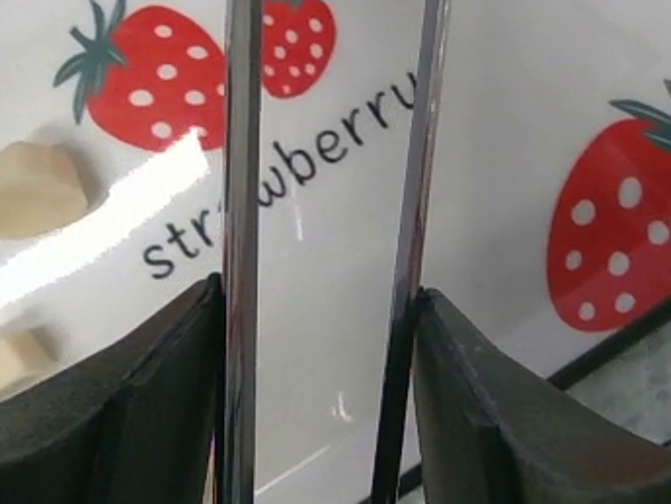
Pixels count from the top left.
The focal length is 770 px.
The depth of point (104, 319) is 10.0 in.
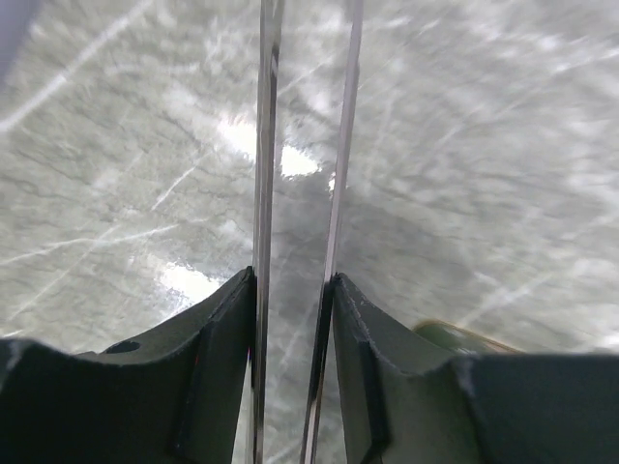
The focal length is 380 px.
The depth of point (529, 296) is 8.0 in.
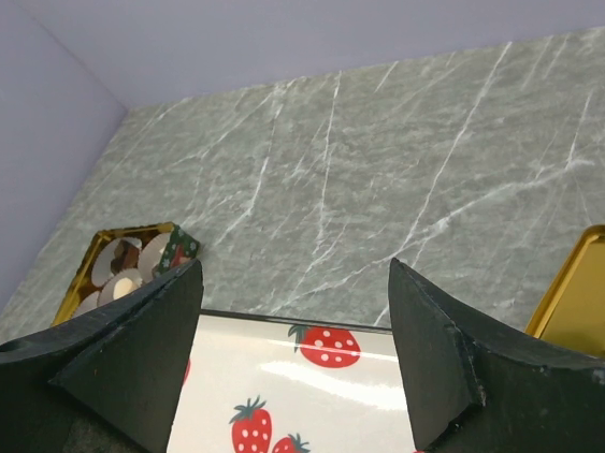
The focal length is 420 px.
The depth of point (349, 300) is 17.3 in.
